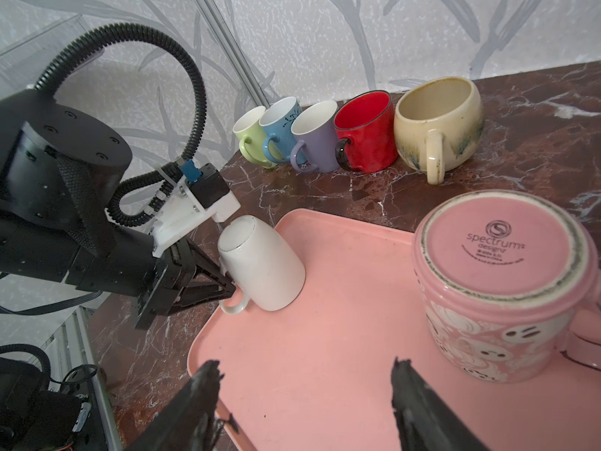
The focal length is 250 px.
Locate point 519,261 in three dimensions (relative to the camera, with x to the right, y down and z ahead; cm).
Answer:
(11.8, 1.8, 13.5)

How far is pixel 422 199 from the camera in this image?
13.27 inches

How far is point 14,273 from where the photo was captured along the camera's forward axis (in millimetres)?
184

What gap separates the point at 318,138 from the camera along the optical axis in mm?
416

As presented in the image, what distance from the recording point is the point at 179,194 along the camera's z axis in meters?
0.24

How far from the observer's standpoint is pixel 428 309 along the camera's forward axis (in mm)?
179

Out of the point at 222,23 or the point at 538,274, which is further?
the point at 222,23

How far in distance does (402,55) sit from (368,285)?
0.46 metres

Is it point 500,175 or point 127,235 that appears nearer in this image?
point 127,235

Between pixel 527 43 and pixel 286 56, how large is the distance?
0.50 meters

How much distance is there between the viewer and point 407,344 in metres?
0.24

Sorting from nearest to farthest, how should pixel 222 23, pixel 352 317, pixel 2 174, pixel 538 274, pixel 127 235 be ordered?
1. pixel 538 274
2. pixel 2 174
3. pixel 127 235
4. pixel 352 317
5. pixel 222 23

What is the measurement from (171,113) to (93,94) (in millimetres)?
162

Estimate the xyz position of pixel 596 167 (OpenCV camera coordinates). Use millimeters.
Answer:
(305, -56, 258)

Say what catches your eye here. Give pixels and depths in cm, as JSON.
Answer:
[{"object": "white mug", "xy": [263, 270], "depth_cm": 29.7}, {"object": "pink mug", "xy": [498, 293], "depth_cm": 12.8}, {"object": "handle", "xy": [234, 308], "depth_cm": 35.3}, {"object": "tray", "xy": [321, 351], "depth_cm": 27.4}]

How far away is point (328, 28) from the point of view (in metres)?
0.56

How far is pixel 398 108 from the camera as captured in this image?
1.070ft

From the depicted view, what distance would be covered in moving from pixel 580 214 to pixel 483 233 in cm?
17.9
